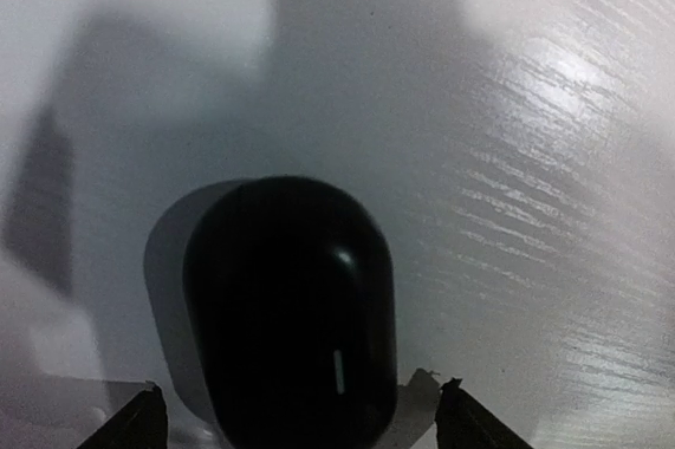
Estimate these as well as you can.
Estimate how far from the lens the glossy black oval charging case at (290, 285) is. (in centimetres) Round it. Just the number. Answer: 7
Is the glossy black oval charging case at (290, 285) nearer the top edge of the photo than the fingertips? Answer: yes
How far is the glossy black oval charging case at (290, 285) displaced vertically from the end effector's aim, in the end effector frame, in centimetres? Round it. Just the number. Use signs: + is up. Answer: +5
